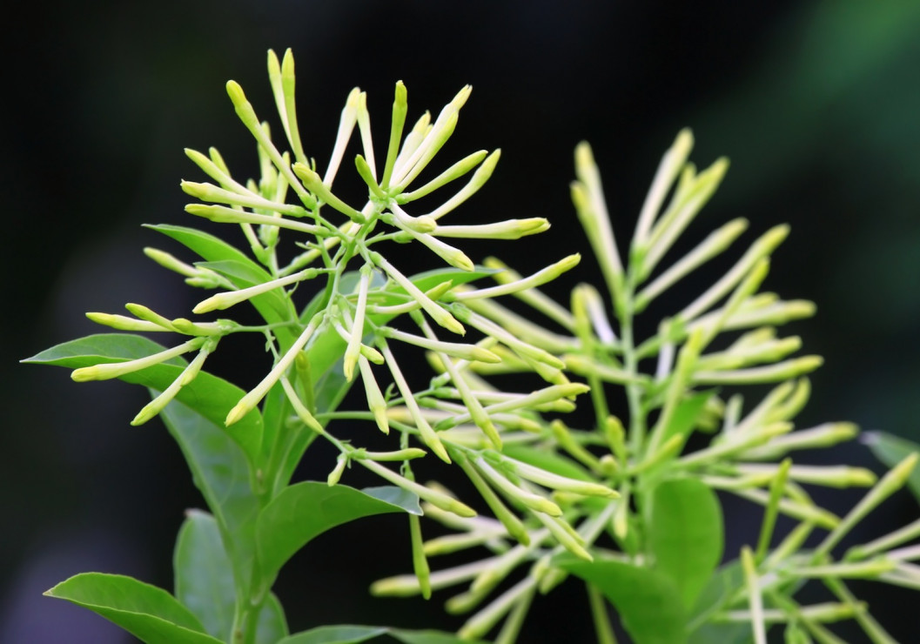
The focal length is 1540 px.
Quick one: depth of the glossy leaf at (159,379)?
[A] 23.8 cm
[B] 14.9 cm
[A]
Distance, the tubular flower bud at (133,364) to the glossy leaf at (159,379) (cm)?
1.4 cm.
is the tubular flower bud at (133,364) nearer to camera compared to pixel (247,497)
[A] No
[B] Yes
[B]
